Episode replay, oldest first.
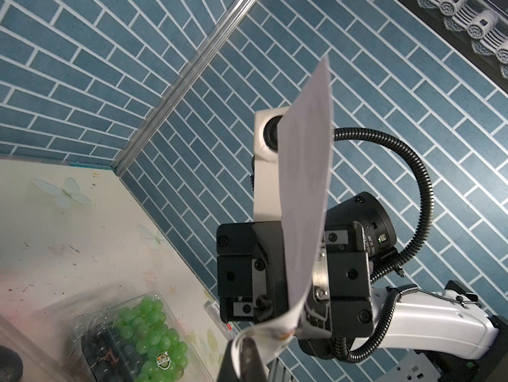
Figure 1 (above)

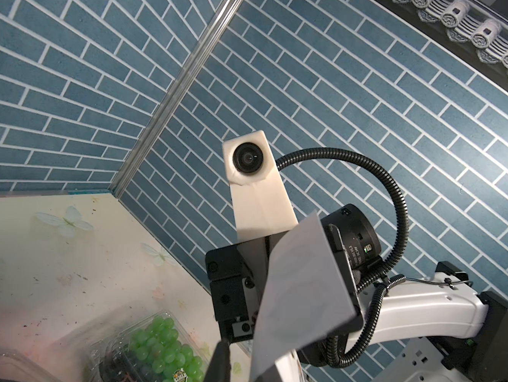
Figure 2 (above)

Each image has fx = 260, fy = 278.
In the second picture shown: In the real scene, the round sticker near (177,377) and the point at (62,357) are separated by 167mm, point to point.
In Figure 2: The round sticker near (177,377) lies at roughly 344mm from the camera.
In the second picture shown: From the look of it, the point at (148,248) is 668mm from the camera.
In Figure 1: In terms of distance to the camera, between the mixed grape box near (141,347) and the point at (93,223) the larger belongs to the point at (93,223).
